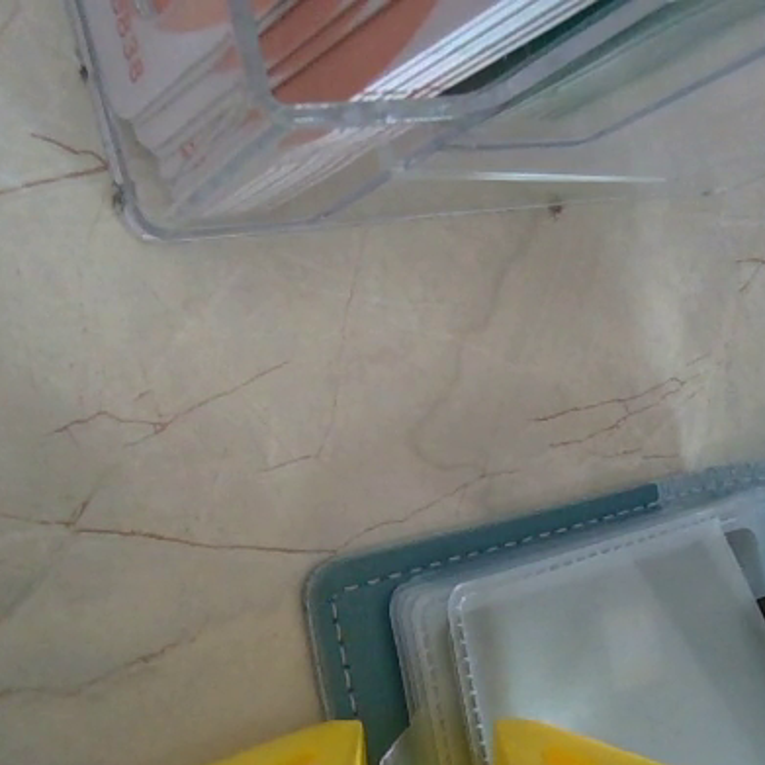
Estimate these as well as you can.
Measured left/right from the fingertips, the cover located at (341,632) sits 1.0 cm to the left.
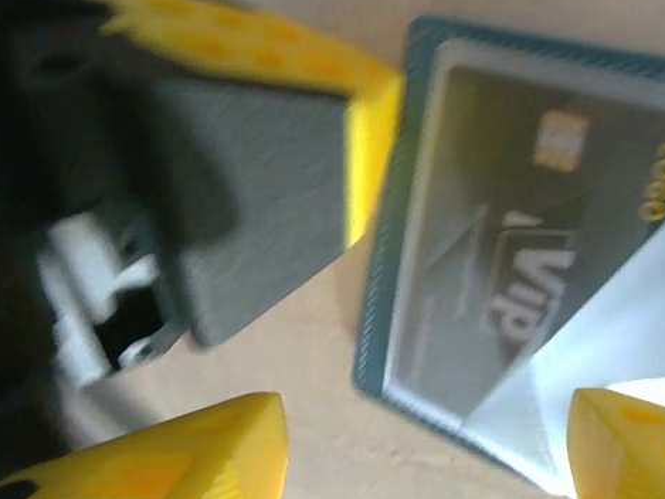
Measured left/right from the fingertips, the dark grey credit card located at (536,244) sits 2.6 cm to the right.
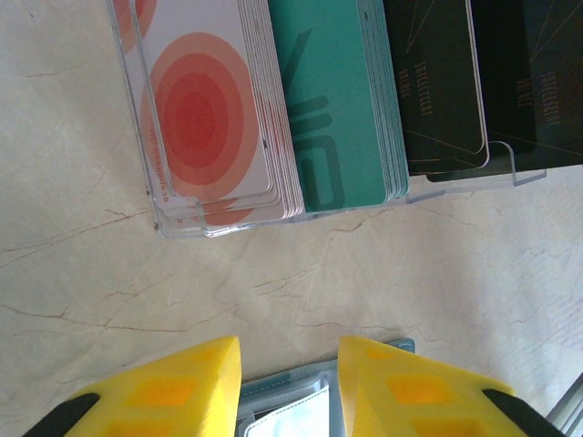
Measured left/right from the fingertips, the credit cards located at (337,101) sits 1.5 cm to the right.
